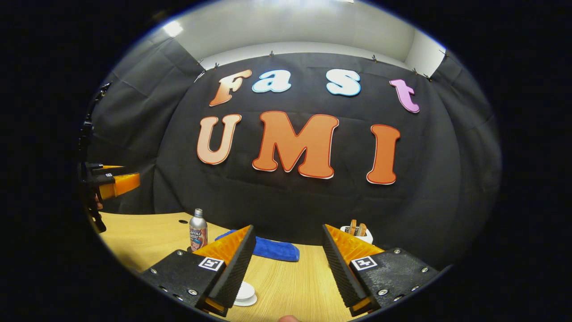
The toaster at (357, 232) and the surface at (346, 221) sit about 10.5 centimetres from each other.
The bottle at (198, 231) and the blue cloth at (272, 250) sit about 29.6 centimetres from each other.
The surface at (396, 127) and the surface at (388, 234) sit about 55.1 centimetres from each other.
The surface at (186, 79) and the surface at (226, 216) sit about 135.0 centimetres from each other.
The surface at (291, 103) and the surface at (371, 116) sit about 37.8 centimetres from each other.
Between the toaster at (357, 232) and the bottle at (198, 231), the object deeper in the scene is the toaster.
